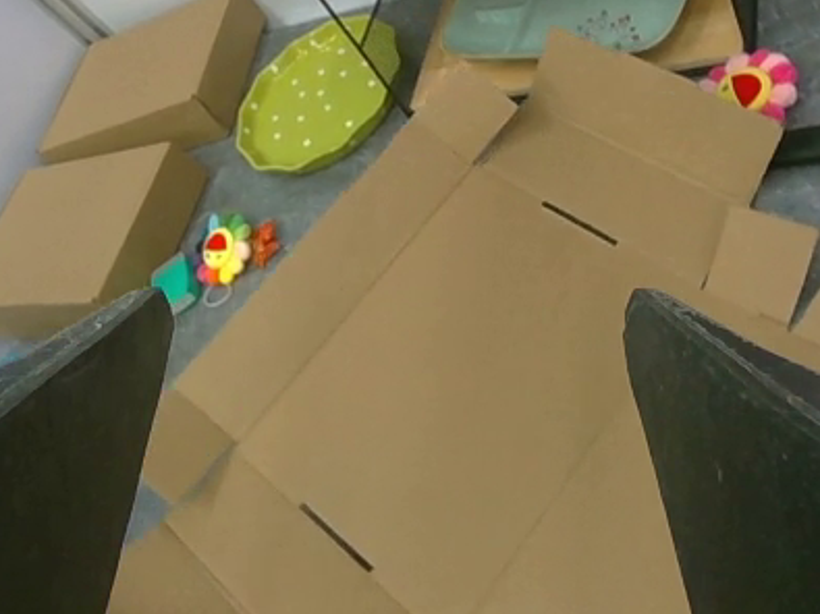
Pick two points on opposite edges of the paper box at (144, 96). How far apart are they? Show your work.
Real size ≈ 28.3 cm
Edge pixels: (43, 139), (255, 49)
Size in the image = √((255 − 43)² + (139 − 49)²) = 230 px
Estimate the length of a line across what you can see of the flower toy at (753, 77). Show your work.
Real size ≈ 5.6 cm
Edge pixels: (723, 64), (796, 95)
Size in the image = √((796 − 723)² + (95 − 64)²) = 79 px
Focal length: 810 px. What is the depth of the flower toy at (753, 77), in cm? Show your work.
Distance from the camera = focal length × real size / size in the image = 810 × 5.6 / 79 = 57.4 cm
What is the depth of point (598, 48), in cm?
54.6
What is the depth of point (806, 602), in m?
0.08
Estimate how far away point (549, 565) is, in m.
0.44
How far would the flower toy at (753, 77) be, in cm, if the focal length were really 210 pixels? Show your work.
Distance from the camera = focal length × real size / size in the image = 210 × 5.6 / 79 = 14.9 cm
